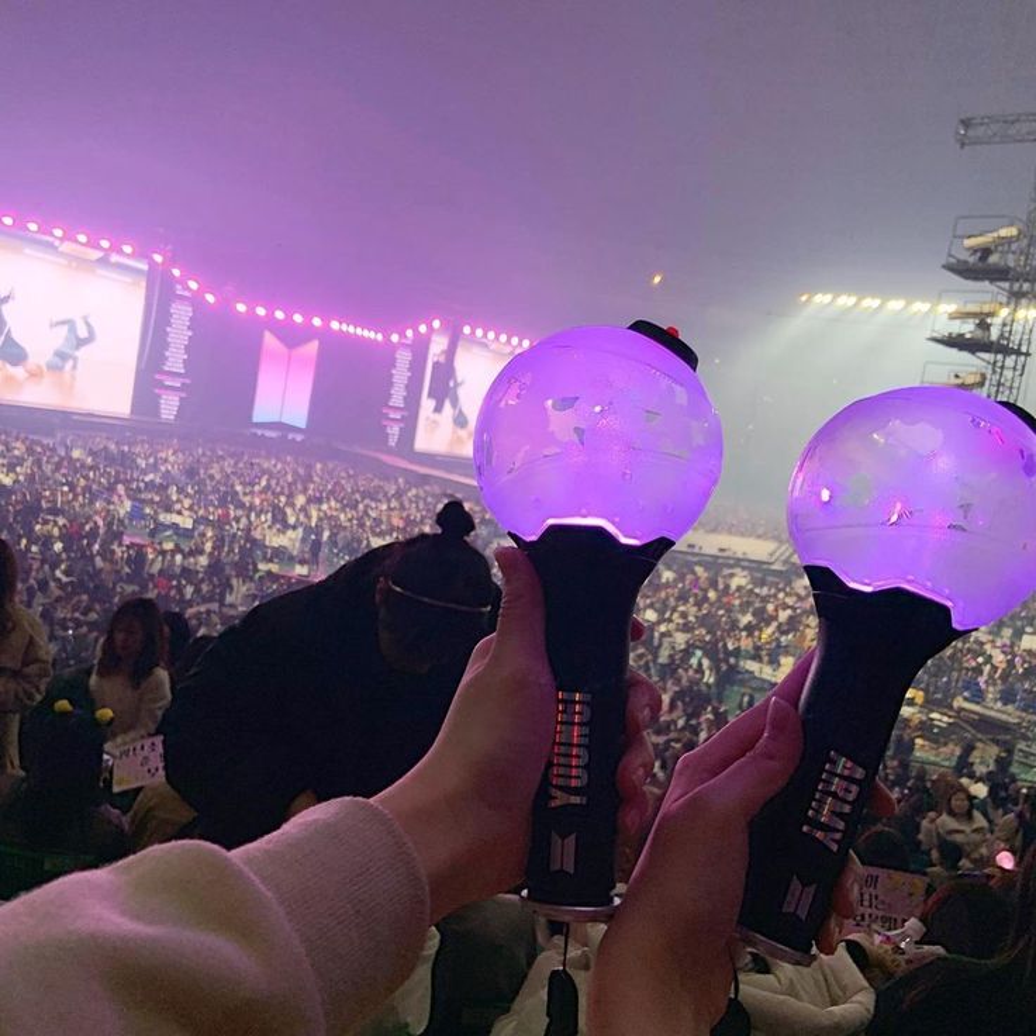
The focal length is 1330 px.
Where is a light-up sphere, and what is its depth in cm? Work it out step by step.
Pixel: (598, 437)
Edges: (475, 431), (722, 445)
Apparent span = √((722 - 475)² + (445 - 431)²) = 247 px
Actual span ≈ 11.0 cm
Distance = focal length × actual span / apparent span = 1330 × 11.0 / 247 = 59.2 cm
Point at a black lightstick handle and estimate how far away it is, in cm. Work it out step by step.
Pixel: (835, 756)
Edges: (767, 950), (891, 590)
Apparent span = √((891 - 767)² + (950 - 590)²) = 381 px
Actual span ≈ 16.4 cm
Distance = focal length × actual span / apparent span = 1330 × 16.4 / 381 = 57.2 cm
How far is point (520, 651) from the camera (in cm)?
59.9
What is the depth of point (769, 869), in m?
0.560
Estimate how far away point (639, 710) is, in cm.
60.9
